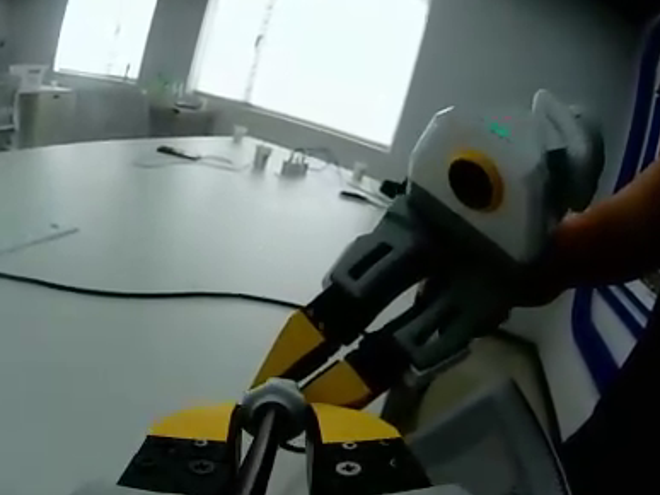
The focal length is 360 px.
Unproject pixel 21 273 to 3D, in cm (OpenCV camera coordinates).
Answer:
(-43.2, 4.0, 37.2)

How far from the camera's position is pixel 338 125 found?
262.3cm

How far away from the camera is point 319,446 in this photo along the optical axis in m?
0.085

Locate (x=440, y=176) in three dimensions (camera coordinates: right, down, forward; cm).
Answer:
(5.2, -3.2, 15.9)

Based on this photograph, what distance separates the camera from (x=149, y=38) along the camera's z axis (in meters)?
2.798

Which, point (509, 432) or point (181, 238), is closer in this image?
point (509, 432)

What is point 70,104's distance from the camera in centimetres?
270.3

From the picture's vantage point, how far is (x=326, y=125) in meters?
2.641

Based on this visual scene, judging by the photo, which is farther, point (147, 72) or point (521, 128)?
point (147, 72)

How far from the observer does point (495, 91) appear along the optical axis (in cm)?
214.9

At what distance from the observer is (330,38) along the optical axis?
2.441m

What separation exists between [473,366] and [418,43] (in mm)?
2195

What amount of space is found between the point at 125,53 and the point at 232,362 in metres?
3.872

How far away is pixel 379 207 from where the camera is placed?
146.6 centimetres

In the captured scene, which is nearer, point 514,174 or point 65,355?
point 514,174

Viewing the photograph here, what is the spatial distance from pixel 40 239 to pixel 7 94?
10.653 ft

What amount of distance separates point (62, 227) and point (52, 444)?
452 millimetres

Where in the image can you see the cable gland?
(277,408)
